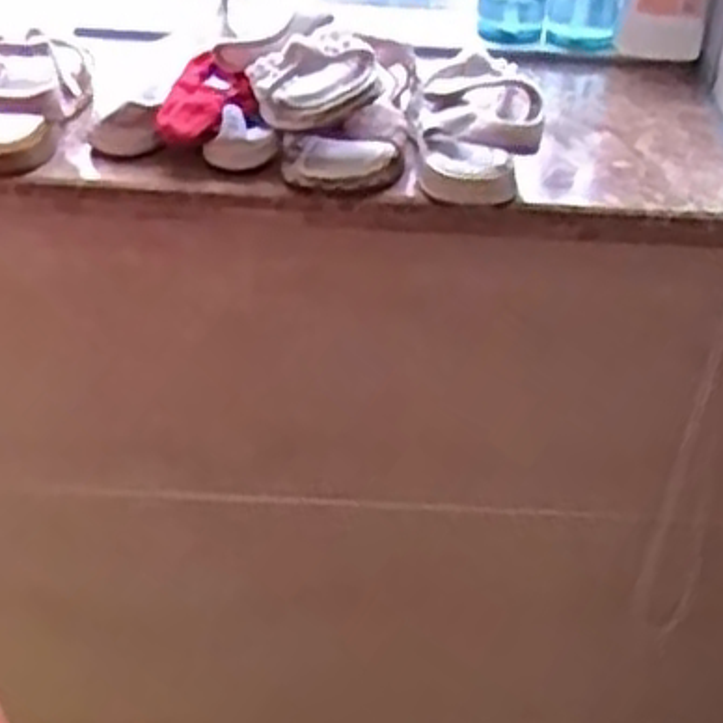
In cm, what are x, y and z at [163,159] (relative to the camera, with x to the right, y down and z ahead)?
(-13.1, -13.4, 77.3)

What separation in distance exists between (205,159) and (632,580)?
0.589 m

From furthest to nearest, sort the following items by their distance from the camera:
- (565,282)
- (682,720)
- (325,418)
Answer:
(682,720) → (325,418) → (565,282)

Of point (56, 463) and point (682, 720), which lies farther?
point (682, 720)

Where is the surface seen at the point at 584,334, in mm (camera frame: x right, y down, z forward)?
(160, -20, 839)

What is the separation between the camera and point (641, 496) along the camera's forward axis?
3.248 feet

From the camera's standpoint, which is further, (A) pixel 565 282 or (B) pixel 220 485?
(B) pixel 220 485

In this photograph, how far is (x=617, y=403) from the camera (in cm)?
89.8

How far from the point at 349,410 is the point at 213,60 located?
287 mm

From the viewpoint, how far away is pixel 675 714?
47.02 inches

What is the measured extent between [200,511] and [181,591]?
0.261ft

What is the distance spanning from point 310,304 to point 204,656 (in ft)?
1.217

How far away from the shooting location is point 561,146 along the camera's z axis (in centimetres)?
83.6

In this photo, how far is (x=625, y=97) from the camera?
2.933ft

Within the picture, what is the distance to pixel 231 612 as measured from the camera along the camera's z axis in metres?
1.036

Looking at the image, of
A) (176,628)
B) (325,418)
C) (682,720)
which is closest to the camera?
(325,418)

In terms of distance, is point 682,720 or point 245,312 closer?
point 245,312

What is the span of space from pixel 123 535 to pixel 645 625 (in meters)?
0.493

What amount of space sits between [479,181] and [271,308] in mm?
198

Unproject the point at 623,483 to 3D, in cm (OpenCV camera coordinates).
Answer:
(21.5, 10.0, 96.5)

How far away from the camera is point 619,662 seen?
1158mm

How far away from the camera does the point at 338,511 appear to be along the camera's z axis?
1.012m

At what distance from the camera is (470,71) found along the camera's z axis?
2.731 ft
